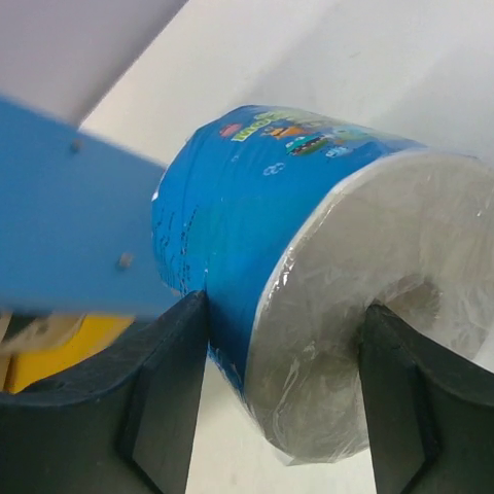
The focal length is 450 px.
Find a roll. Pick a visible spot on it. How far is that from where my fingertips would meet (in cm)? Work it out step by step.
Where the fingertips would meet: at (281, 301), depth ≈ 14.9 cm
Roll: at (320, 218), depth ≈ 11.7 cm
Forward = object depth - fingertip depth = 11.7 - 14.9 = -3.2 cm
Right of the fingertips ≈ 1.1 cm
Down from the fingertips ≈ -2.5 cm
Distance = sqrt(forward^2 + right^2 + down^2) = sqrt((-3.2)^2 + 1.1^2 + (-2.5)^2) = 4.2 cm
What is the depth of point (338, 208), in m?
0.118
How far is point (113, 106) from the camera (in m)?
0.587
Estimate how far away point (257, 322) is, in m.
0.119
